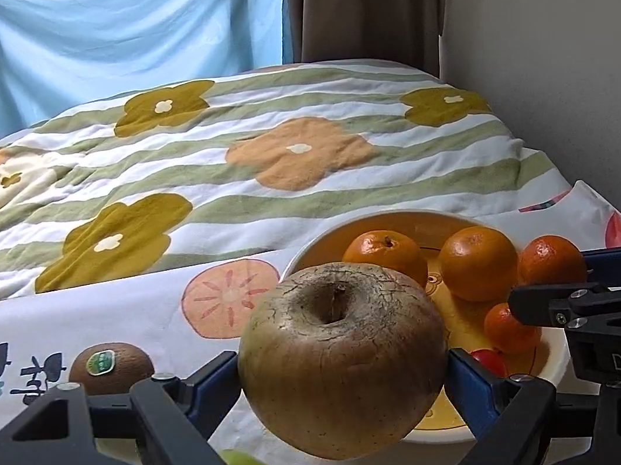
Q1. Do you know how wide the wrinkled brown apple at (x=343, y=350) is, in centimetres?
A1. 6.3 centimetres

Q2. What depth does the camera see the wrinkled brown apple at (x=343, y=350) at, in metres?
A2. I'd say 0.118 metres.

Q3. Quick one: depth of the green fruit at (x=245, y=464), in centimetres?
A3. The green fruit at (x=245, y=464) sits about 19.0 centimetres away.

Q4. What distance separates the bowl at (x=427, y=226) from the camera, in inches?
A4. I'd estimate 13.8 inches.

